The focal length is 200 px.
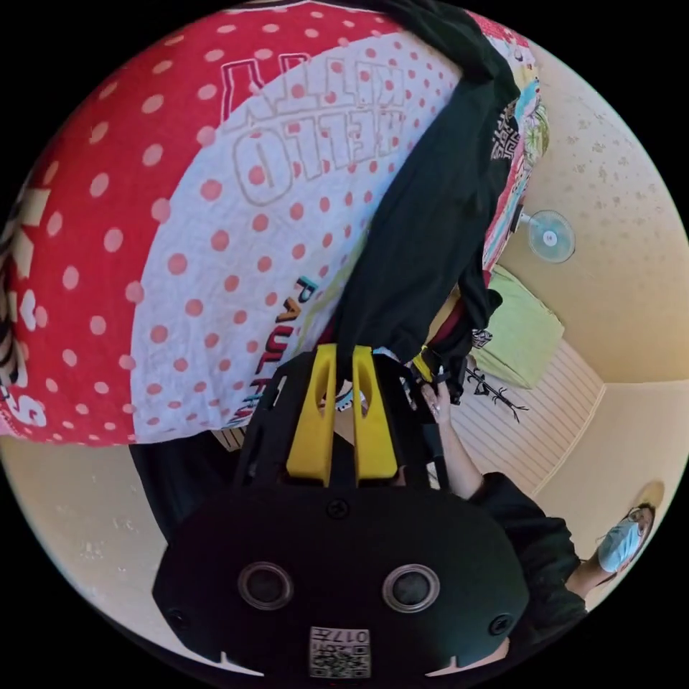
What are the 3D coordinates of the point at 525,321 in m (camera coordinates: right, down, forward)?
(1.616, -0.282, 1.422)

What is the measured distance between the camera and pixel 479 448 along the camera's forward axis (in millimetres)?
1740

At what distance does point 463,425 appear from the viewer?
1830mm

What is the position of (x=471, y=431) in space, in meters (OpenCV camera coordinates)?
(1.280, 0.825, 1.790)

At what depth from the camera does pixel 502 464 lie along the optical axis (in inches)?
63.74

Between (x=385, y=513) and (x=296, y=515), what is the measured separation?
24 mm

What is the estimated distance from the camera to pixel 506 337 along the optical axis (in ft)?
4.877

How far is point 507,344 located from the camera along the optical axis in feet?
4.874

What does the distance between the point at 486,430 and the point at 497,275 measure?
1.531 m

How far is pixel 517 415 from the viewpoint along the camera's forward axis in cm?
158.0

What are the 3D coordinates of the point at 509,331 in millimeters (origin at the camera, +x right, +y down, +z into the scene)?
(1449, -187, 1471)

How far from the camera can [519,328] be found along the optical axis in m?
1.439

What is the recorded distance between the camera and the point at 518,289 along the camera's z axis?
143.1 cm

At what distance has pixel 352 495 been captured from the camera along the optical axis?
0.049m
